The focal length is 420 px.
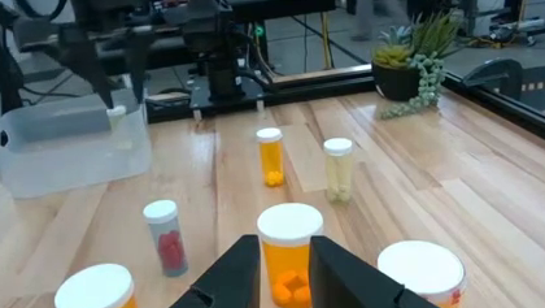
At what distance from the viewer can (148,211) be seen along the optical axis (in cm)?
32.6

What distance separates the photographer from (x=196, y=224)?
0.42 meters

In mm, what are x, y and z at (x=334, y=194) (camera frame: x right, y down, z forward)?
(62, 42, 435)

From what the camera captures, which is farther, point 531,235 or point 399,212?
point 399,212

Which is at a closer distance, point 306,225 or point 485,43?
point 306,225

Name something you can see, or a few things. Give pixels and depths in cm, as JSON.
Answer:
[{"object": "orange bottle", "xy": [291, 252], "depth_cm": 27.7}]

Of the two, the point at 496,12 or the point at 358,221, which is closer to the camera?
the point at 358,221

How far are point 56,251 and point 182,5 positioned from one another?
0.42 m

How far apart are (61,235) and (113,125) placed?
0.536 ft

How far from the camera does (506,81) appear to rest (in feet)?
2.27

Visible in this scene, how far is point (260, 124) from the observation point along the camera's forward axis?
66.8 centimetres

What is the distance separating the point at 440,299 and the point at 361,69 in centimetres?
68.3

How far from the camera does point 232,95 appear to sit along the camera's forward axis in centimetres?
73.0

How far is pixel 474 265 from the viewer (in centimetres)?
33.4

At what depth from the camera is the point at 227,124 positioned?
0.68 metres

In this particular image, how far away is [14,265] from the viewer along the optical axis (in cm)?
37.7

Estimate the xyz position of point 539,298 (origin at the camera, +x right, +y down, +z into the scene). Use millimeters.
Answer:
(186, 101, 298)

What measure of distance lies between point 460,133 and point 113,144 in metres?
0.45
